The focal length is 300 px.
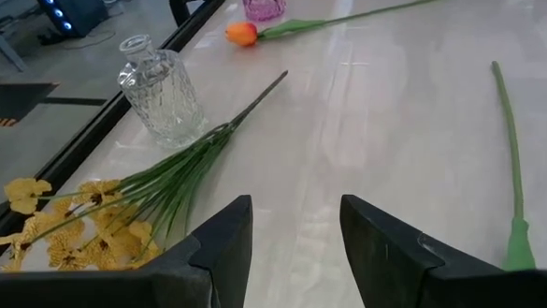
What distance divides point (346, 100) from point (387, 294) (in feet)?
0.900

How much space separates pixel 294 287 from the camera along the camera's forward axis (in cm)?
20.7

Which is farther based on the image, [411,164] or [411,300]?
[411,164]

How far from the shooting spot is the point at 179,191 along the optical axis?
258 mm

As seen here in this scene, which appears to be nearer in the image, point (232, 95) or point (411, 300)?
point (411, 300)

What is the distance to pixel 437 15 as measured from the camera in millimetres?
406

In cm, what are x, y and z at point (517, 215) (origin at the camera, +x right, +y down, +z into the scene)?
(16.9, 4.3, 21.0)

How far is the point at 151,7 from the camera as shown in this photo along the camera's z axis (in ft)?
10.179

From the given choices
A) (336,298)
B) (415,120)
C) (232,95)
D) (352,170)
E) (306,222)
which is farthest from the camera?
(232,95)

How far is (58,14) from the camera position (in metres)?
2.792

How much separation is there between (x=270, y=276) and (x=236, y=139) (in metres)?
0.150

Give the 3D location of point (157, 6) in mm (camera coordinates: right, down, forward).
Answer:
(-1195, -1521, 3090)

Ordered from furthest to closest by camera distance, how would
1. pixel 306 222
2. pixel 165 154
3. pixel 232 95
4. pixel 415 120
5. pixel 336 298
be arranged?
pixel 232 95, pixel 165 154, pixel 415 120, pixel 306 222, pixel 336 298

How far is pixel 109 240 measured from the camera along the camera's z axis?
0.705ft

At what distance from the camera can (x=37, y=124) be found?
199.9cm

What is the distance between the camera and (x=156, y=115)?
0.289m

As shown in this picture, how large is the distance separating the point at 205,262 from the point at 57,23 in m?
3.704

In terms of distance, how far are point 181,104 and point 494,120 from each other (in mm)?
290

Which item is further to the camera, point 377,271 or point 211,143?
point 211,143

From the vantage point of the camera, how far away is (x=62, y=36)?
9.887ft

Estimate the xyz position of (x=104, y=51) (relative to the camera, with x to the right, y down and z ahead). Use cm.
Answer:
(-147.9, -89.8, 260.7)

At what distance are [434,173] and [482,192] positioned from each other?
1.39 inches

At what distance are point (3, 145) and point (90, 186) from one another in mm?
2348
